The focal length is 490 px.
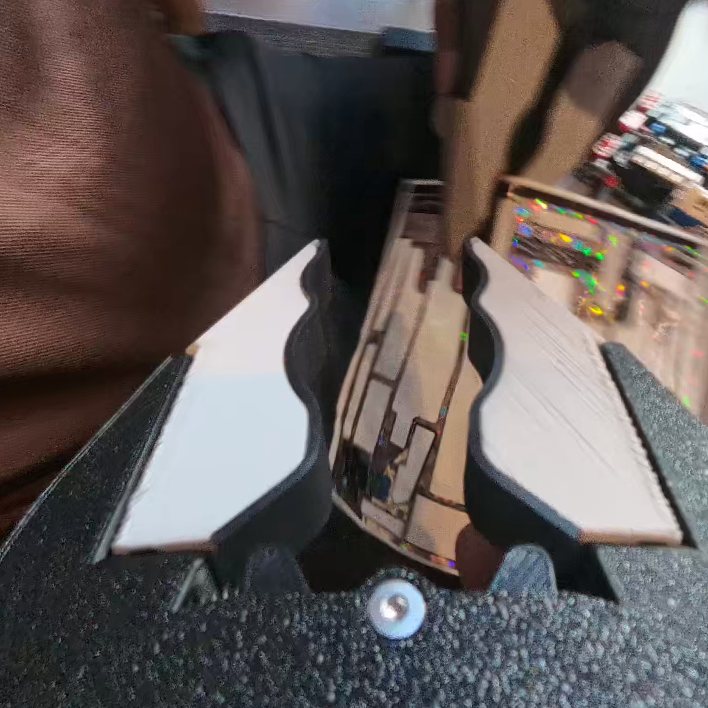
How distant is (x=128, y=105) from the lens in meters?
0.221

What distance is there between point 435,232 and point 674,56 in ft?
1.109

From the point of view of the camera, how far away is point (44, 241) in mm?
188

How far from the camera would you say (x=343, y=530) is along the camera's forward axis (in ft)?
1.068

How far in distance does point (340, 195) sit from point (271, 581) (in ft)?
1.296

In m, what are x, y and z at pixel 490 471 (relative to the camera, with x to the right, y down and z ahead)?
(0.020, 0.016, 0.072)

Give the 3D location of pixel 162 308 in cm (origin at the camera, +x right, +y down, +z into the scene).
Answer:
(-9.0, -2.4, 24.4)

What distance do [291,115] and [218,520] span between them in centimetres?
41.2

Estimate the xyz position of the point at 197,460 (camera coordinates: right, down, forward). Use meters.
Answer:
(-0.022, 0.015, 0.077)

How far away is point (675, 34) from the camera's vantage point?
15.9 centimetres

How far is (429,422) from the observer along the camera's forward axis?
19.9 cm

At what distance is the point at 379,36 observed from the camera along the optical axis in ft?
3.830

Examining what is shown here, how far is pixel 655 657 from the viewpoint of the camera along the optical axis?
49 mm

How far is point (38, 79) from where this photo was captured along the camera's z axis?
0.611 feet

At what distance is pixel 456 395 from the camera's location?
0.651 ft
